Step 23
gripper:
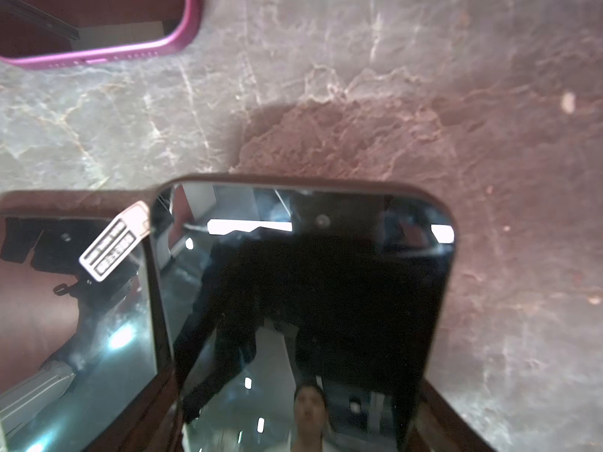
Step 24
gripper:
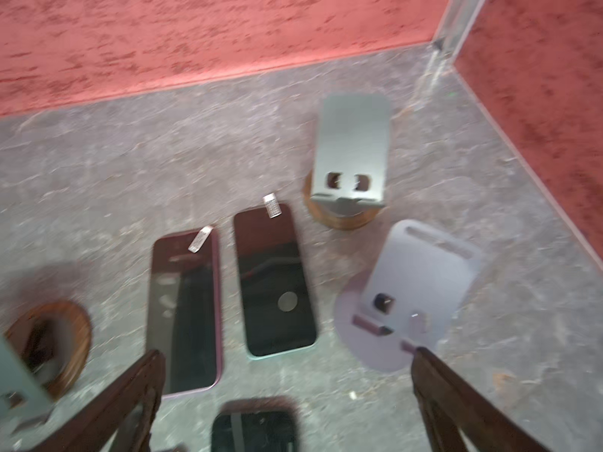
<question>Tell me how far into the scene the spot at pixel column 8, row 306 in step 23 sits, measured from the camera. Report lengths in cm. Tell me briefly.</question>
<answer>Estimated at 9.0 centimetres.</answer>
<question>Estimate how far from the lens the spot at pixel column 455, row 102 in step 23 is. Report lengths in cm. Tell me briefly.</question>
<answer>It's roughly 8.4 centimetres from the lens.</answer>
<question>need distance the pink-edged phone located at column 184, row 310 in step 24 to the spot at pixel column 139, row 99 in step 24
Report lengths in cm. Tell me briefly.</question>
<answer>That's roughly 33.7 centimetres.</answer>
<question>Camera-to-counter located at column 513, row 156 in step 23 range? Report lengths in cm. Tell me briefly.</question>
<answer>About 8.8 centimetres.</answer>
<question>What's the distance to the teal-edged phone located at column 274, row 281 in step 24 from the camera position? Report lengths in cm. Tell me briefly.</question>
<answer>It's roughly 26.3 centimetres from the lens.</answer>
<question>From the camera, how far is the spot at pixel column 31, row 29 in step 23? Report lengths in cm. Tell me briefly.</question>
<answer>7.2 centimetres.</answer>
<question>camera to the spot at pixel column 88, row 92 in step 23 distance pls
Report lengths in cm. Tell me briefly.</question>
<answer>Maybe 8.1 centimetres.</answer>
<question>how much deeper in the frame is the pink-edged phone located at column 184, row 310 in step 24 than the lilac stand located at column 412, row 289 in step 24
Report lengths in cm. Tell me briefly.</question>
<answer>5.9 centimetres behind.</answer>
